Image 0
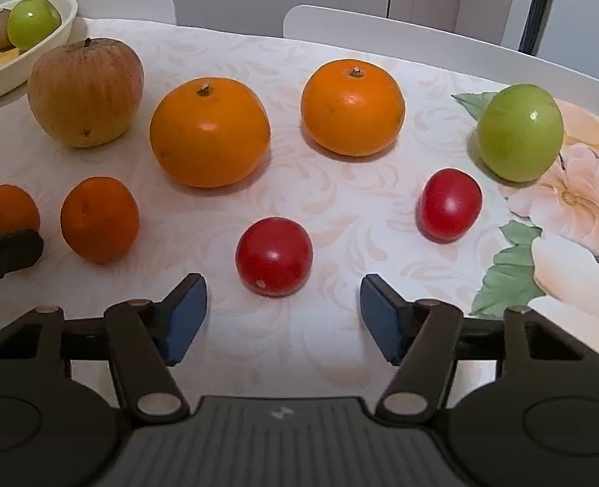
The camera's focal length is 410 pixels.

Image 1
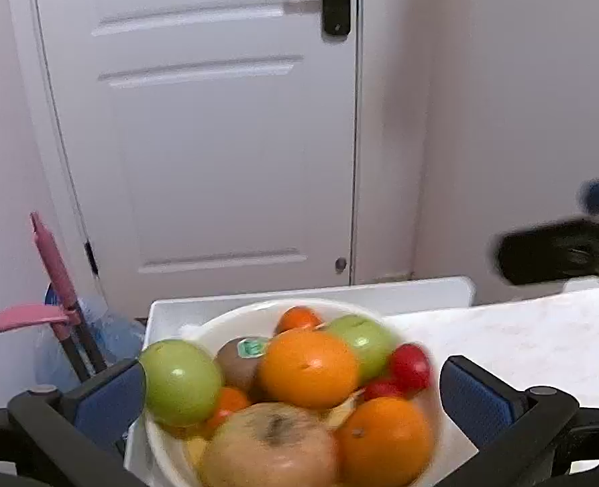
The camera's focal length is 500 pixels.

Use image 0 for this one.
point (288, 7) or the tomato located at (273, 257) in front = The tomato located at (273, 257)
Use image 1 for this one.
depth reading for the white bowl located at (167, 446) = 28 cm
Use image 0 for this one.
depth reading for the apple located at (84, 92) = 19 cm
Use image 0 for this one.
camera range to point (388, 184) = 22 cm
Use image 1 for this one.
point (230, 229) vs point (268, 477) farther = Point (230, 229)
